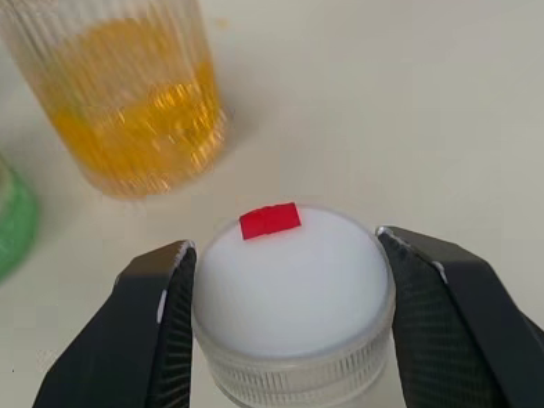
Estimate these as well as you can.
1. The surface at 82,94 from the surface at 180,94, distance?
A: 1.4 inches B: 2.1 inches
A
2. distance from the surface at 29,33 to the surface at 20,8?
0.3 inches
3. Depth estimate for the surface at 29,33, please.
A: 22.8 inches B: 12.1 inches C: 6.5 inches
C
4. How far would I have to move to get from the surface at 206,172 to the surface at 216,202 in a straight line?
0.7 inches
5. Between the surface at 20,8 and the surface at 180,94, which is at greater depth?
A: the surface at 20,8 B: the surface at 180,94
B
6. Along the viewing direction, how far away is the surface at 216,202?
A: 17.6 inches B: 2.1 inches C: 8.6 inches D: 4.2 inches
C
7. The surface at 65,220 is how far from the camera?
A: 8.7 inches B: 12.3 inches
A
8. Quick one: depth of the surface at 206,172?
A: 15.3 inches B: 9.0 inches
B
